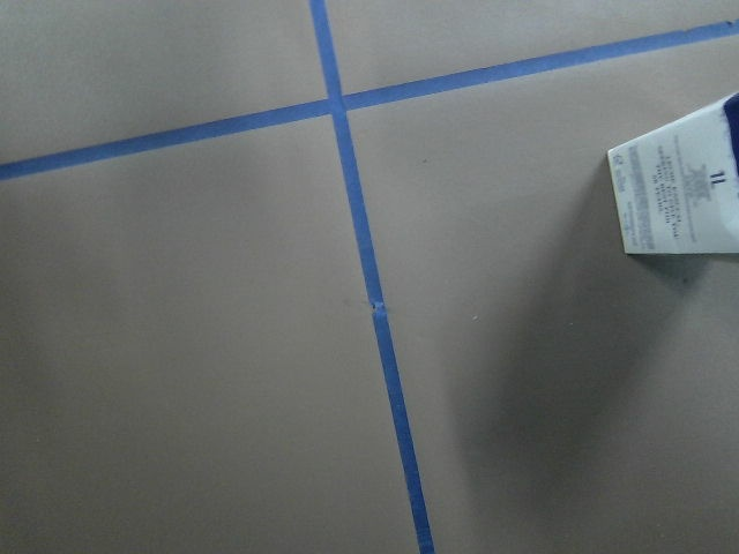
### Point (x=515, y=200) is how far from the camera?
The camera's distance to point (x=515, y=200) comes out to 35.7 cm.

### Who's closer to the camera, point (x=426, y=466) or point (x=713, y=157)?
Of the two, point (x=426, y=466) and point (x=713, y=157), the one nearest the camera is point (x=713, y=157).

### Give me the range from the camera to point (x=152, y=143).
The estimated depth of point (x=152, y=143) from the camera is 34.8 cm.

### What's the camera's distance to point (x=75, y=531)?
Measured from the camera, point (x=75, y=531) is 35.9 cm away.

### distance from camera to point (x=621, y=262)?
The camera is separated from point (x=621, y=262) by 36.1 cm.

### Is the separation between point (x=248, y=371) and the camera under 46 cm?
yep

